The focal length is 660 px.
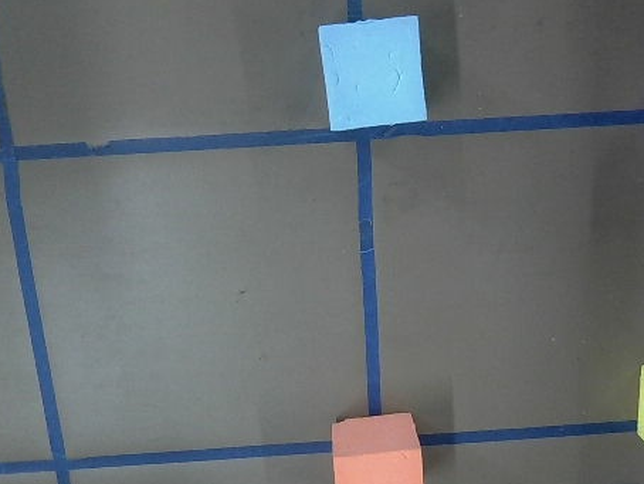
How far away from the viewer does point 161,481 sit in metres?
0.515

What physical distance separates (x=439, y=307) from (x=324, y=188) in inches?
4.82

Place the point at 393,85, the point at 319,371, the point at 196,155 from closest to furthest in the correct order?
the point at 393,85
the point at 196,155
the point at 319,371

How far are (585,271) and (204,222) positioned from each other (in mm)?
279

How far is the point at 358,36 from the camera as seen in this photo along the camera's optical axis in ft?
1.282

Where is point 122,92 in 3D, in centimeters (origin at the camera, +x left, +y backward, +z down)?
(13.4, -45.6, -10.0)

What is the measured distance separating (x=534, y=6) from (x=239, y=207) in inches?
9.56

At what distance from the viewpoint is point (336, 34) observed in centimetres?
39.1

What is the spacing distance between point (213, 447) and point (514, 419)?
234 mm

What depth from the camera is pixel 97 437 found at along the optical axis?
50.8cm

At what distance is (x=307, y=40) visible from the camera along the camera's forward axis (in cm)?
44.8

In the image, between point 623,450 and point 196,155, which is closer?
point 196,155

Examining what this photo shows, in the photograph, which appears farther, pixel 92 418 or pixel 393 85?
pixel 92 418

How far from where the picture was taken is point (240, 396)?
50.0cm

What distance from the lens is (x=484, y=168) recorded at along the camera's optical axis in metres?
0.463

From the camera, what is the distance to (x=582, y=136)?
45.8 cm

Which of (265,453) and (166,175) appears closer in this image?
(166,175)

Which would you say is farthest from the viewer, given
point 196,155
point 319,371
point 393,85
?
point 319,371

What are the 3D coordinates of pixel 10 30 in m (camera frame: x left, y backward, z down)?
(0.205, -0.449, -0.139)

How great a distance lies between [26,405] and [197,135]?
0.243 metres

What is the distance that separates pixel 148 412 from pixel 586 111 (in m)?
0.388

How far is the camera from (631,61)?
0.447m

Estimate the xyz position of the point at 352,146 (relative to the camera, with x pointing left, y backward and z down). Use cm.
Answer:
(-2.1, -46.2, -6.6)
